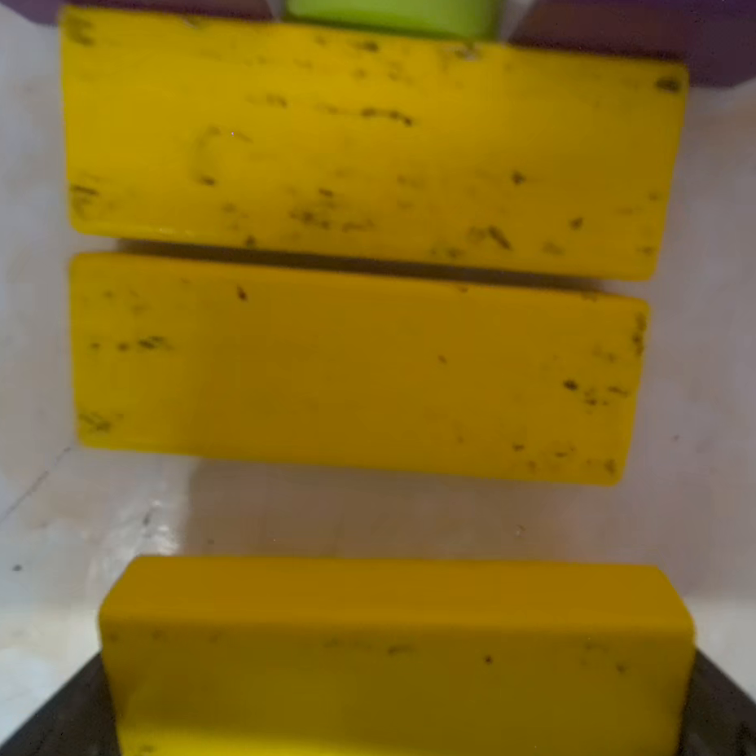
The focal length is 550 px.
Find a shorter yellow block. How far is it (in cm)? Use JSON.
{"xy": [232, 362], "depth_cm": 9.0}
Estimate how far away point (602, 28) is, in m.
0.07
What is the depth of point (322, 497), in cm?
11.0
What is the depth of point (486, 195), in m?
0.09
